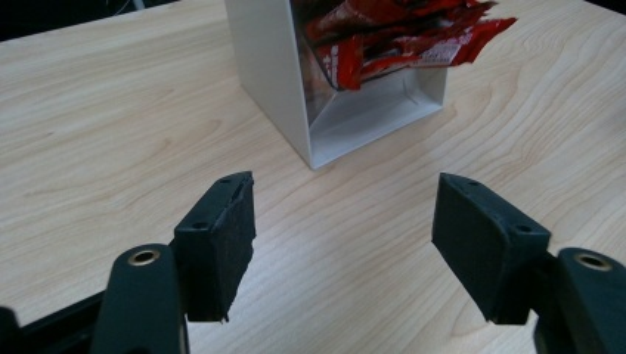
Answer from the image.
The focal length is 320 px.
In camera coordinates, the spot at pixel 101,199 has a depth of 215 mm.
In camera coordinates, the red packets at 391,37 has a depth of 169 mm.
In camera coordinates, the box at 273,67 has a depth of 215 mm.
In camera coordinates, the spot at pixel 555,196 has a depth of 225 mm.
